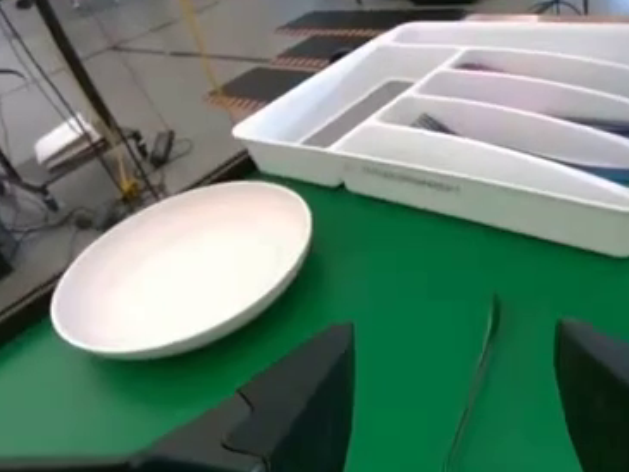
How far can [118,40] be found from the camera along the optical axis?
4934 mm

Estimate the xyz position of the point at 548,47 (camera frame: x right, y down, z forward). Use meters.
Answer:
(0.245, -0.198, 0.560)

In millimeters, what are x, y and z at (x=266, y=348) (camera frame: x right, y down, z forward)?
(-29, 72, 360)

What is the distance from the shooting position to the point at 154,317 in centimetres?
41.1

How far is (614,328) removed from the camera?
28.8 cm

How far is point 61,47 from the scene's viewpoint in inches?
106.98

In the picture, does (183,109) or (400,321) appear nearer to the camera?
(400,321)

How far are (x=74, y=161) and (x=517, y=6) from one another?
2.592m

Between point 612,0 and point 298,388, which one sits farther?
point 612,0

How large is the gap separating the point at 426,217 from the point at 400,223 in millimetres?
20

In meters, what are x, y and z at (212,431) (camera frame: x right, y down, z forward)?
(-0.011, 0.022, 0.066)

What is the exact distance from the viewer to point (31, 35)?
3.443 meters

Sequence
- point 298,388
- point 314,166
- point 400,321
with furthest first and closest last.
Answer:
point 314,166, point 400,321, point 298,388

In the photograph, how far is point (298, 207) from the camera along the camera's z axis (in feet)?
1.434

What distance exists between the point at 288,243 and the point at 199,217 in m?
0.105

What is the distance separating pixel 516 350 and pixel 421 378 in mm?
55

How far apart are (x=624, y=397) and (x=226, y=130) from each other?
9.945ft

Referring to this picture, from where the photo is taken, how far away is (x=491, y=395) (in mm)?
280

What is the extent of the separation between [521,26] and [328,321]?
0.413 m

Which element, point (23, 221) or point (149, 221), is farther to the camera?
point (23, 221)

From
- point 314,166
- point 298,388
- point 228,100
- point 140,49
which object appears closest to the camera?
point 298,388

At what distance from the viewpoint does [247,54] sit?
3.968m

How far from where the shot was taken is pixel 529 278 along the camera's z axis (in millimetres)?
339
